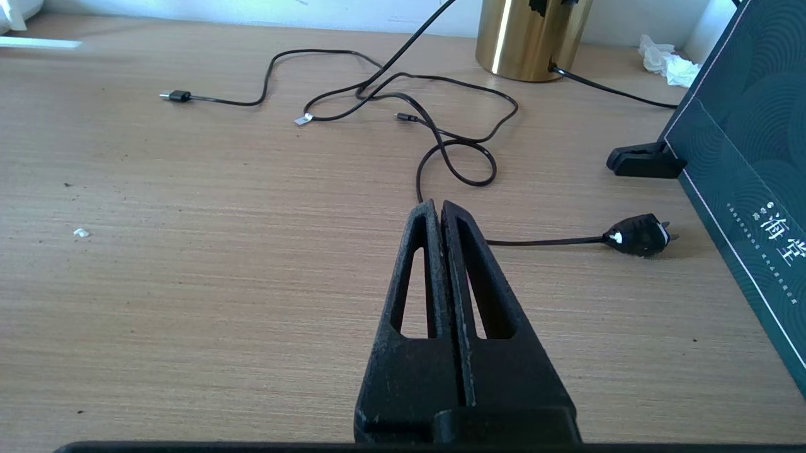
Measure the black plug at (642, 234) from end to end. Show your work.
Real span ≈ 4.9 cm
Edge pixels: (615, 248), (668, 222)
Span in pixels = √((668 − 615)² + (248 − 222)²) = 59 px
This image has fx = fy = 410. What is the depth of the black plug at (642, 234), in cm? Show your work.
Depth = focal length × real span ÷ span in pixels = 410 × 4.9 ÷ 59 = 34.1 cm
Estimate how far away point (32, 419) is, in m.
0.226
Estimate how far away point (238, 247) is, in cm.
31.3
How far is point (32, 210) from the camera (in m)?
0.328
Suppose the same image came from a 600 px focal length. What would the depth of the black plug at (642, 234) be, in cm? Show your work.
Depth = focal length × real span ÷ span in pixels = 600 × 4.9 ÷ 59 = 49.8 cm
